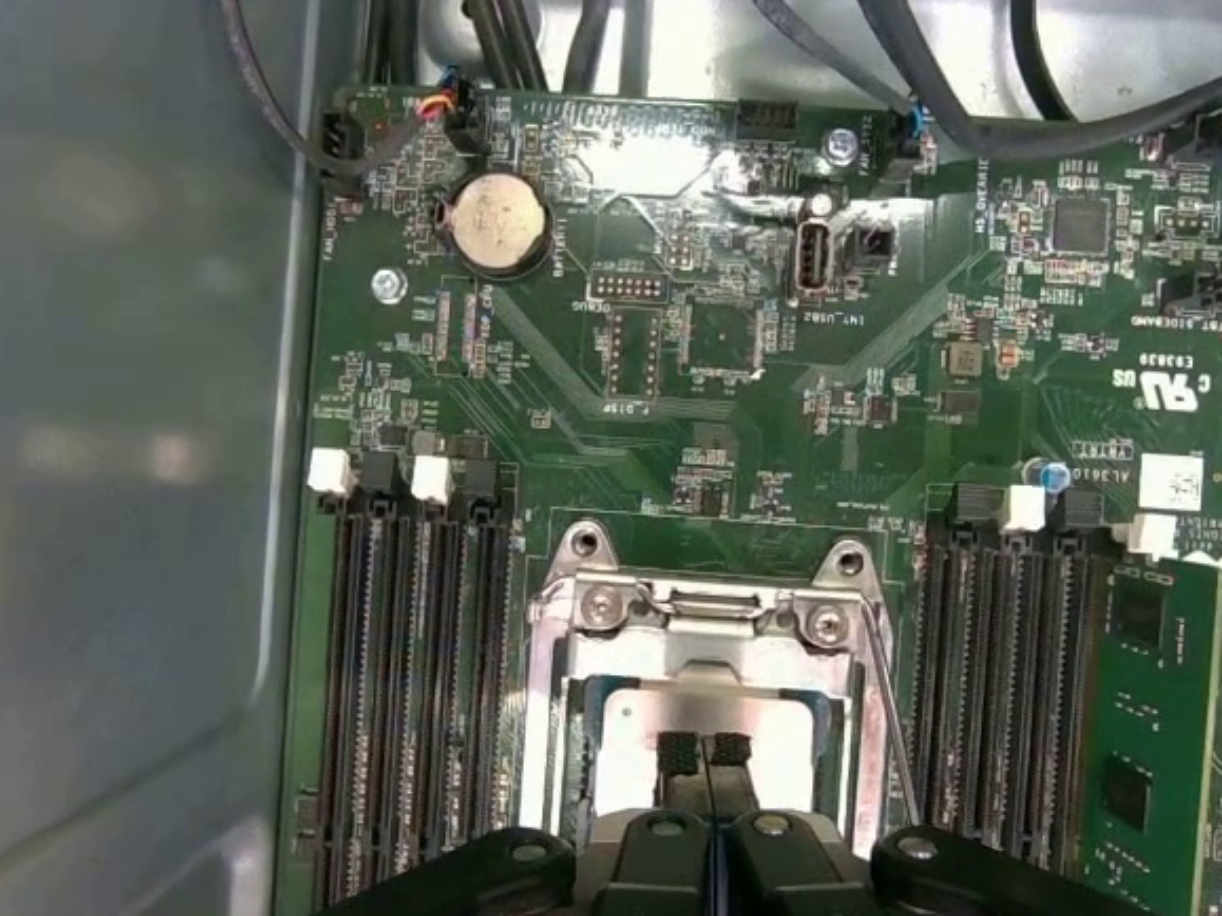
The width of the coin battery is 2.1 cm.
The silvery cpu cover lies at roughly 17.1 cm from the camera.
The green memory module sits 15.2 cm from the camera.
The estimated depth of the coin battery from the camera is 17.4 cm.
